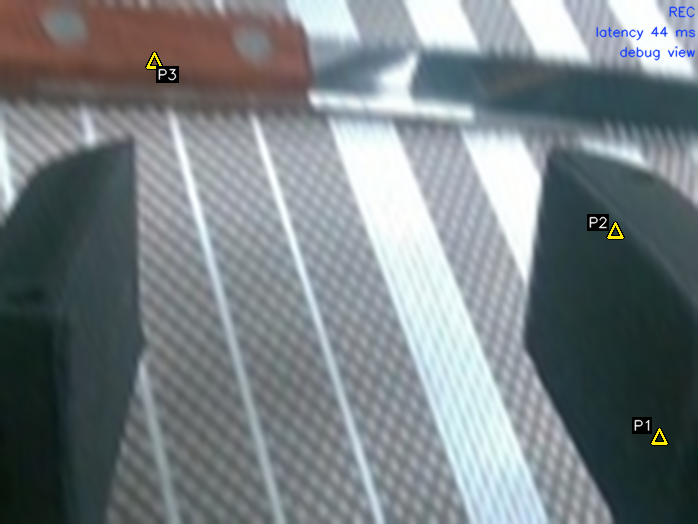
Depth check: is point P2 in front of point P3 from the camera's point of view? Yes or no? Yes.
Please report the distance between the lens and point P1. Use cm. 8.3 cm.
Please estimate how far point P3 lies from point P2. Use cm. 7.2 cm.
